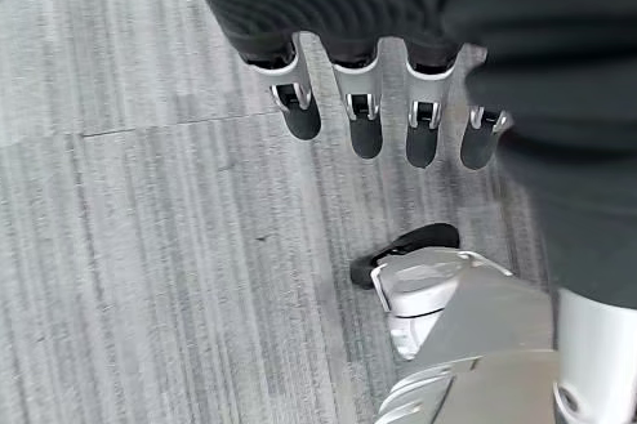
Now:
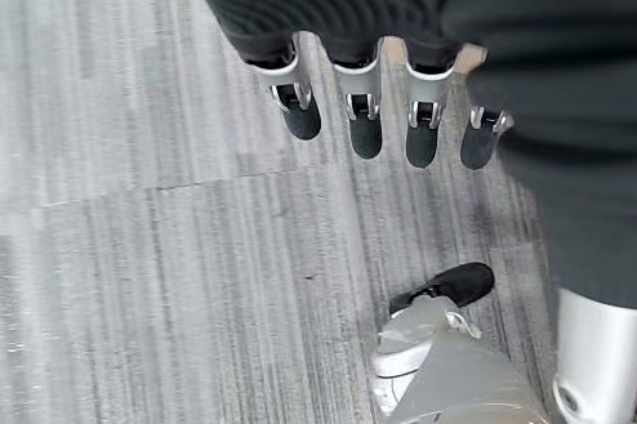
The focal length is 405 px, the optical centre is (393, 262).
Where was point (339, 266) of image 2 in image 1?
[295, 226]
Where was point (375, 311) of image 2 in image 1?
[335, 274]
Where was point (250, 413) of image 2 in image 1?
[197, 385]
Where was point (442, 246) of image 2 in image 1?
[407, 205]
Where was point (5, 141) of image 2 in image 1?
out of view
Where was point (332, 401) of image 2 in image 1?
[287, 370]
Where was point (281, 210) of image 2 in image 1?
[229, 163]
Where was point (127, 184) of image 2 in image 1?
[44, 130]
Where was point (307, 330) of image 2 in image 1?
[260, 296]
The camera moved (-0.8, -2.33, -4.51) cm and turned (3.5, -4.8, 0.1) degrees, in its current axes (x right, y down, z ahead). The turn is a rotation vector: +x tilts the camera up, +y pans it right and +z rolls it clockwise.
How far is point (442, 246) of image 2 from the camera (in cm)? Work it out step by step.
Match in image 1: (407, 205)
Lens distortion: small
With the camera's turn undone = (407, 205) rotated by (-3.5, 4.8, -0.1) degrees = (441, 230)
Shift in y = 230 - 246 = -16 px
Pixels from centre = 230 - 262 = -32 px
Depth = (focal length × move down - pixels from centre × move ahead) / shift = (405 × (-2.33) - (-32) × (-4.51)) / (-16) = (-943.65 - 144.32) / (-16) = -1087.97 / (-16) = 68.0 cm
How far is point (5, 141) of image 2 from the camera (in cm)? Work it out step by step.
Match in image 1: out of view, so can't triangulate
Depth ≈ 69.9 cm
